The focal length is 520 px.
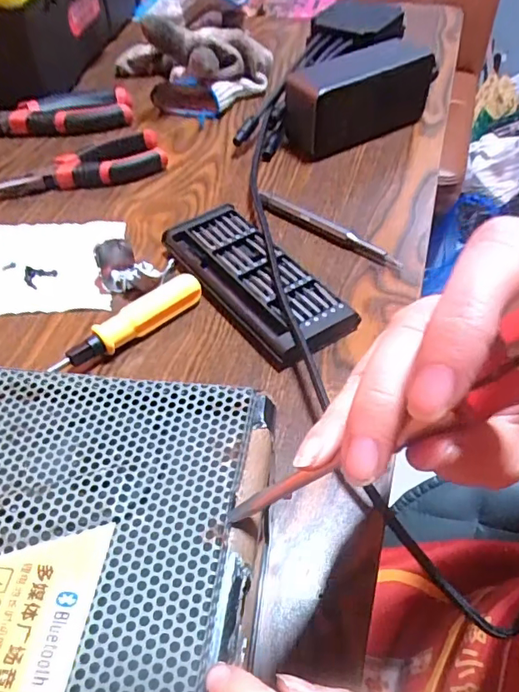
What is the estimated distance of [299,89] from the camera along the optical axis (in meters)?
0.515

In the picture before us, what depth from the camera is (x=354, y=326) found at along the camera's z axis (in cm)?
36.3

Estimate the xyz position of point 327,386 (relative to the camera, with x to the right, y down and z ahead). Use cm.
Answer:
(4.3, 3.0, 33.1)

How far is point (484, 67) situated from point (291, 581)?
1.543 m

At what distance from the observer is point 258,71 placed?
61.8 centimetres

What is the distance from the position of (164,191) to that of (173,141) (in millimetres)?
100

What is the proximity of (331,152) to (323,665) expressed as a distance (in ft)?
1.463

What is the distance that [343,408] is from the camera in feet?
0.496

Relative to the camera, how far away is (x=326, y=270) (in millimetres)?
412

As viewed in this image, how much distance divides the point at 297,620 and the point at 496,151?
149.6 centimetres

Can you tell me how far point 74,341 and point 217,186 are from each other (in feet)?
0.669

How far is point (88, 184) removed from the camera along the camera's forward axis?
0.500 m

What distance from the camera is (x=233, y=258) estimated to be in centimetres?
40.6

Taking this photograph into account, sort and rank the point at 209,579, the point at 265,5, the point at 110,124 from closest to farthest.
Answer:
the point at 209,579, the point at 110,124, the point at 265,5

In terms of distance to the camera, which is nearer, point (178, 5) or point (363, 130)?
point (363, 130)

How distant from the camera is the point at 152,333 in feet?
1.202

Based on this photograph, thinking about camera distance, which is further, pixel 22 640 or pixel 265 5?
pixel 265 5

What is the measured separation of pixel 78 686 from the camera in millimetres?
121

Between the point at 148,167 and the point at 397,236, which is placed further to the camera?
the point at 148,167

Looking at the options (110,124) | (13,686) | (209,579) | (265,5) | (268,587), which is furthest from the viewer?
(265,5)

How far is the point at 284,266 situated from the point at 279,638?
0.844 ft

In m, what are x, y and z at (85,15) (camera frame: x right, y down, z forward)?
(-0.185, -0.331, 0.654)

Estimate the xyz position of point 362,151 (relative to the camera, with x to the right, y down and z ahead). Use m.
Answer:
(0.091, -0.160, 0.518)
